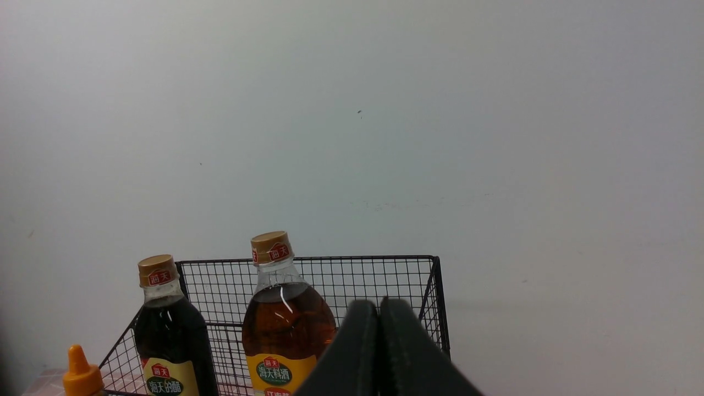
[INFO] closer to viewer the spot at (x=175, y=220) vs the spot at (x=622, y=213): The spot at (x=622, y=213).
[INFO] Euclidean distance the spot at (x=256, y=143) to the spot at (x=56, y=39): 37 cm.
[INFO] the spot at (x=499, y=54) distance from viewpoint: 55 cm.
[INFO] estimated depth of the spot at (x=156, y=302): 48 cm.
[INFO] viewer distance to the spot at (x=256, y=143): 69 cm.
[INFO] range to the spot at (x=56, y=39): 76 cm.
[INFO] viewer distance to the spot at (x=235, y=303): 79 cm.
